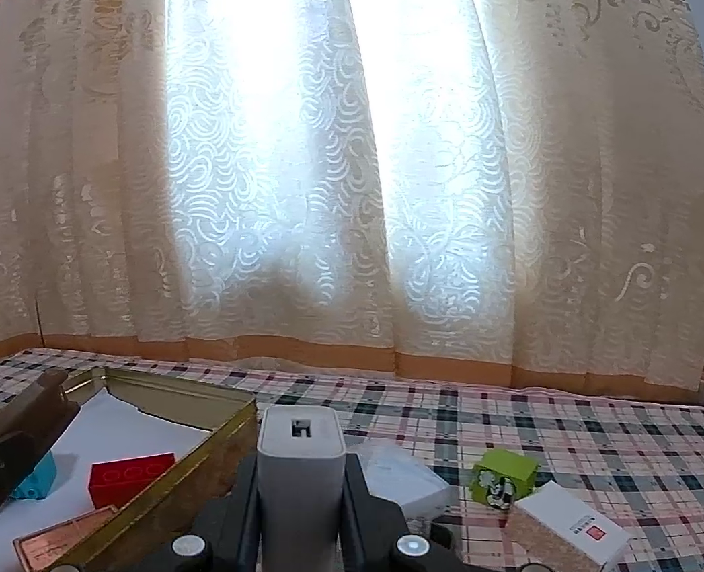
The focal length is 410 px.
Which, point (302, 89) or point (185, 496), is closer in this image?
point (185, 496)

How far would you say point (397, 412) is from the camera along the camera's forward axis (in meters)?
0.406

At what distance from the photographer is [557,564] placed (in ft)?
0.597

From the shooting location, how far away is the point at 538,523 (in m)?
0.201

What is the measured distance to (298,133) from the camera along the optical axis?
461 mm

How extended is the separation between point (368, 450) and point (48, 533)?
22.5 cm

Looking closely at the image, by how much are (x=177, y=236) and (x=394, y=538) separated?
1.589 feet

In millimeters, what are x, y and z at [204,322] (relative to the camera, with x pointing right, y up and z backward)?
(-193, -45, -516)

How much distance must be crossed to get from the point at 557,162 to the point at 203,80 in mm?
431

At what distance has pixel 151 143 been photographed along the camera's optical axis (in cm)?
46.6

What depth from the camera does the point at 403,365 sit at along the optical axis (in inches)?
19.59

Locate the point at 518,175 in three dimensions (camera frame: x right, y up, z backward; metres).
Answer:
(0.190, 0.132, -0.436)

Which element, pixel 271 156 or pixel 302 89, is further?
pixel 271 156

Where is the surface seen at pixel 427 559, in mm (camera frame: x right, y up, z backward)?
(16, -52, -67)

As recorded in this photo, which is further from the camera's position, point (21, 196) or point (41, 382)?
point (21, 196)

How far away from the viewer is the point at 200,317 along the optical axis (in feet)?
1.684

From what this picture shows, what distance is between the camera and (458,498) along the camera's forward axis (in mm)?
263

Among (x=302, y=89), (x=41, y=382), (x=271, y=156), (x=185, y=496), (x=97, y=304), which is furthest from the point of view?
(x=97, y=304)

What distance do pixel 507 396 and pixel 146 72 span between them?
1.992 ft

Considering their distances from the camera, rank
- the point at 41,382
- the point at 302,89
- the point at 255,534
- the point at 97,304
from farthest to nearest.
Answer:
the point at 97,304 > the point at 302,89 > the point at 41,382 > the point at 255,534

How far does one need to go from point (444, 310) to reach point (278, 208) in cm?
23.4

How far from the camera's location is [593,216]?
1.368 feet

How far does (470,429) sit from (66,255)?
61.0 cm
